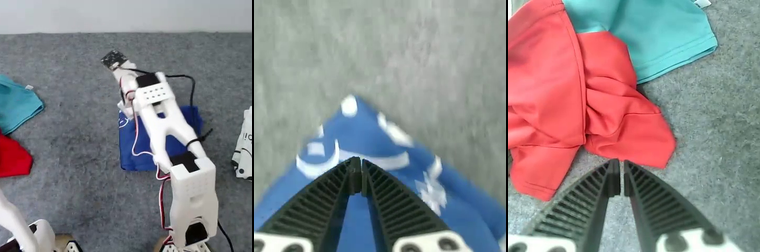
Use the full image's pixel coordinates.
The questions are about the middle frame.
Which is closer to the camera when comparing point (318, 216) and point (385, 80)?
point (318, 216)

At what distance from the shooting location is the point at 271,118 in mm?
152

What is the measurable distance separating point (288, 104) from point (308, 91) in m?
0.02

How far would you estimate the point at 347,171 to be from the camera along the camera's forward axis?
0.394 feet

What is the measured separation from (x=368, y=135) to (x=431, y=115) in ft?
0.15

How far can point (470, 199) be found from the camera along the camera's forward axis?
0.16m

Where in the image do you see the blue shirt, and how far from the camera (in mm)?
[362, 133], 153 mm

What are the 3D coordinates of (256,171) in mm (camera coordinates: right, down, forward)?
(-82, 31, 158)

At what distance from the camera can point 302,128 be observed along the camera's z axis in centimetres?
15.6

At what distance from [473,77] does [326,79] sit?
9.8 cm

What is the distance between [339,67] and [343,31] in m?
0.02

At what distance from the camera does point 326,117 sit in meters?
0.16

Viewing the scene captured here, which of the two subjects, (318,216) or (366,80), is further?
(366,80)

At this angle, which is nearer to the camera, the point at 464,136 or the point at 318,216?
the point at 318,216

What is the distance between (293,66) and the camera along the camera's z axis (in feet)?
0.48

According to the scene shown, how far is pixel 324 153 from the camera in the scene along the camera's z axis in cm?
15.3

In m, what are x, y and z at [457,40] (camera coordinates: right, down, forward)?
(0.051, -0.056, 0.157)

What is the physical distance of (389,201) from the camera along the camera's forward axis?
0.10 m
